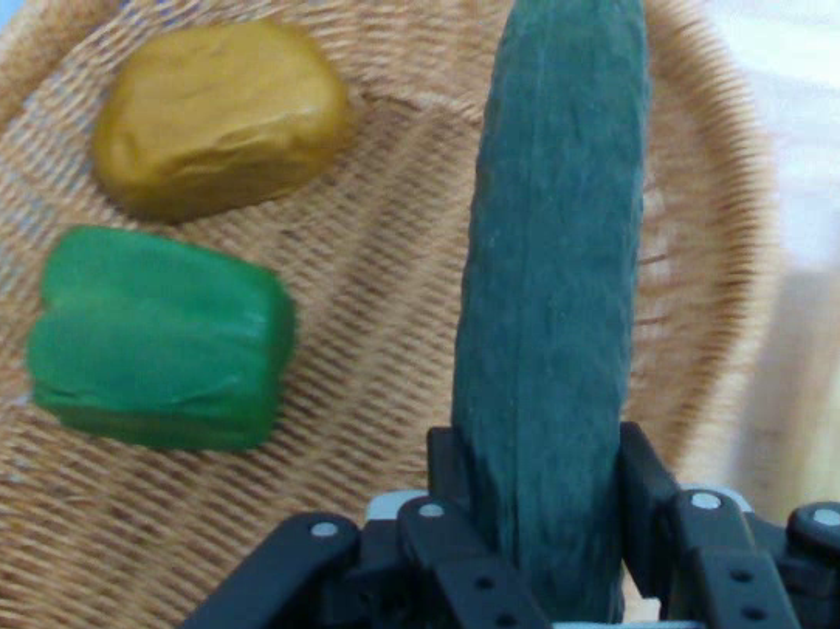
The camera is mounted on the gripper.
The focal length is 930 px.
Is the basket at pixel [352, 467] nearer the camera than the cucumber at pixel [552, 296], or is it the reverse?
It's the cucumber.

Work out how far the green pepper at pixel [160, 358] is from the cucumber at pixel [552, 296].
Estimated: 16.2cm.

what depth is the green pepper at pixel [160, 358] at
Approximately 29.6cm.

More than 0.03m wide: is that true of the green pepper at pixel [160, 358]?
Yep

